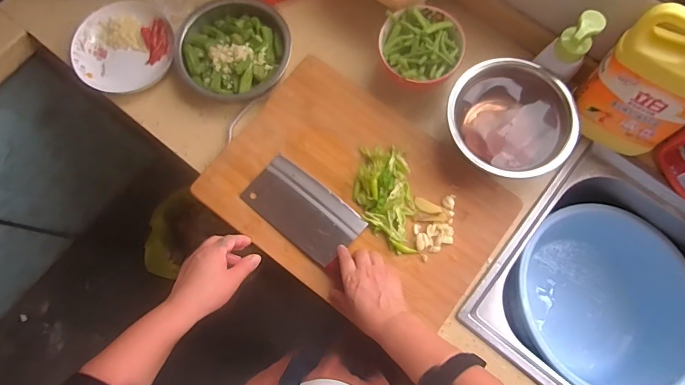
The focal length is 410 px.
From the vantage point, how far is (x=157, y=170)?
1523mm

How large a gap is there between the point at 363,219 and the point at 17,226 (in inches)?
41.91

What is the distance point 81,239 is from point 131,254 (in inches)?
7.44

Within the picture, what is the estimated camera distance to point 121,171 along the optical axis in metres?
1.395

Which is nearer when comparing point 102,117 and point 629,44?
point 629,44

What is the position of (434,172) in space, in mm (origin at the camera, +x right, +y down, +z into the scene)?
(149, -32, 666)

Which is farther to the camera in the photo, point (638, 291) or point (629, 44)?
point (638, 291)

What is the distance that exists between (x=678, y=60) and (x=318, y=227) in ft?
1.726

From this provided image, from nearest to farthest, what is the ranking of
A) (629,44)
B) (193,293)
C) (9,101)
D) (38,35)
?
(193,293)
(629,44)
(38,35)
(9,101)

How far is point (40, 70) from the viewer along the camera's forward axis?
931mm

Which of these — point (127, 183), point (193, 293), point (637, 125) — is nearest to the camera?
point (193, 293)

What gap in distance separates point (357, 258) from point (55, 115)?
90.7cm

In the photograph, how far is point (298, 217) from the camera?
2.127 feet

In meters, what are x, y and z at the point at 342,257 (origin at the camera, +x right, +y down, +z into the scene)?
(0.001, 0.093, 0.589)

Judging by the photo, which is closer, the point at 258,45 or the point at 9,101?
the point at 258,45

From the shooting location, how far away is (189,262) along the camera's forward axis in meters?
0.504

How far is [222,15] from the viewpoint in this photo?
2.492 feet

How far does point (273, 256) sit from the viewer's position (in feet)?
2.102

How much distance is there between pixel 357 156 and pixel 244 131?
194 mm

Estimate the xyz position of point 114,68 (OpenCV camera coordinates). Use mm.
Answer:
(-411, -224, 762)

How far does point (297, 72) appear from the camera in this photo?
72.0 centimetres

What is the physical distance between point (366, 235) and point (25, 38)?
2.481ft

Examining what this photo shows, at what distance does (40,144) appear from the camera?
3.478 ft
